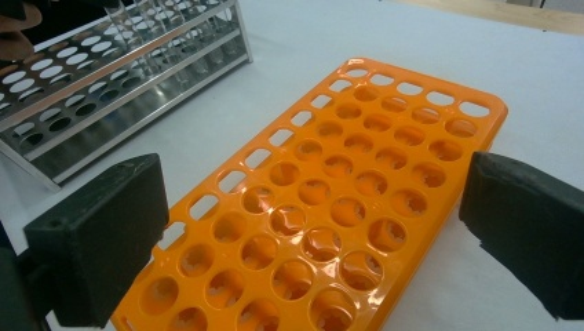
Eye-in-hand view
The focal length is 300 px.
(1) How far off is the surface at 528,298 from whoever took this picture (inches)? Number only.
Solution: 6.4
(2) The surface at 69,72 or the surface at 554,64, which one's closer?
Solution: surface at 69,72
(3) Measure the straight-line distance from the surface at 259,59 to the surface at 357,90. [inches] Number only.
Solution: 7.0
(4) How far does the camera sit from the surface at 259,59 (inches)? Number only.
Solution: 14.1
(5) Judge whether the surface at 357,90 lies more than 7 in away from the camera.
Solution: yes
